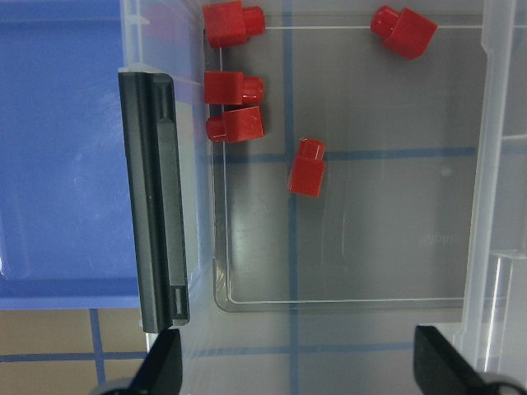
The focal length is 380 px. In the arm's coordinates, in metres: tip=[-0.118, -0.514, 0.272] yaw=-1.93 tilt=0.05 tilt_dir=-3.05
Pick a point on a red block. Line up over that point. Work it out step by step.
Red block: pixel (407, 32)
Going straight down, the gripper lands at: (273, 212)
Error right in the picture: about 0.128 m
Error up in the picture: about 0.180 m
Picture right, in the arm's axes = (cos(yaw), sin(yaw)) = (cos(-1.93), sin(-1.93)) = (-0.352, -0.936)
Picture up, in the arm's axes = (-sin(yaw), cos(yaw)) = (0.936, -0.352)
Move = error right * picture right + error up * picture up = 0.128 * (-0.352, -0.936) + 0.180 * (0.936, -0.352) = (0.123, -0.183) m
Target = tip + move = (-0.118, -0.514) + (0.123, -0.183) = (0.005, -0.697) m
Length of the move = sqrt(0.123^2 + (-0.183)^2) = 0.220 m
Lined up to begin with (within 0.02 m)? 0.220 >= 0.02, so no
